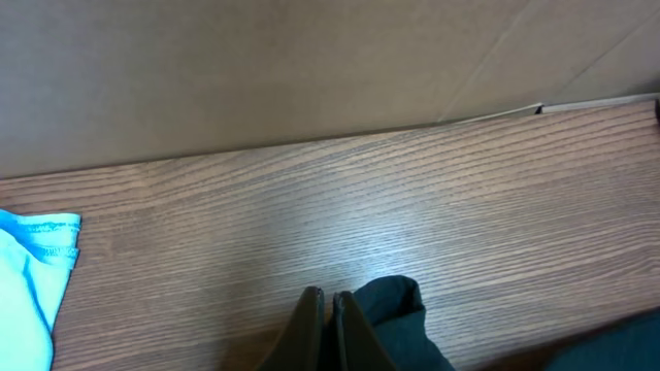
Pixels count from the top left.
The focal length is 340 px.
So how far away from us is the spot at pixel <257, 209> in this picture? No need to be exact.
Answer:
305 millimeters
How much distance separates the camera from the spot at pixel <563, 234>? No need to be exact.
Answer:
317 millimeters
how about the spot at pixel <507, 109>, is it farther than 700 millimeters from the camera
Reply YES or NO.
Answer:
NO
Say the depth of the spot at pixel <375, 100>. No need to be exact.
Answer:
289 millimeters
